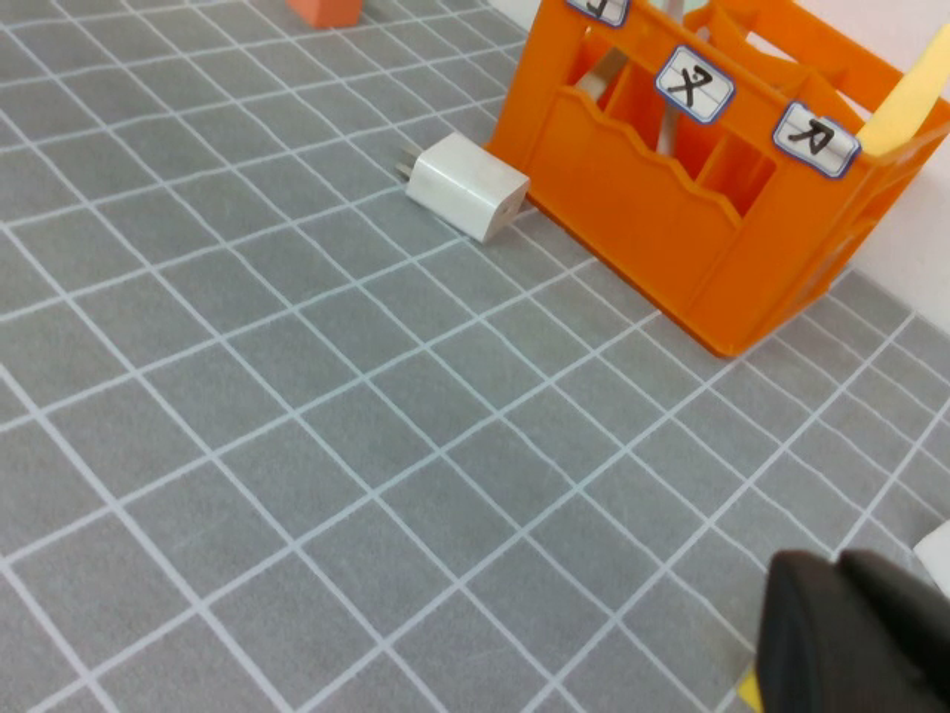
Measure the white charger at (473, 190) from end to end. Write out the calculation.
Real size ~ 6.0 cm
Edges: (419, 156), (513, 216)
Apparent size = sqrt((513 - 419)**2 + (216 - 156)**2) = 112 px
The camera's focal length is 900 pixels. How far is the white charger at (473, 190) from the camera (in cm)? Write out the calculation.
Depth = focal length * real size / apparent size = 900 * 6.0 / 112 = 48.2 cm
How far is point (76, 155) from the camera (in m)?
0.424
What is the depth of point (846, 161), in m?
0.398
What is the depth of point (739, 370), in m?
0.483
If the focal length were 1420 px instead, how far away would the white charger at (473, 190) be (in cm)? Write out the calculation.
Depth = focal length * real size / apparent size = 1420 * 6.0 / 112 = 76.1 cm
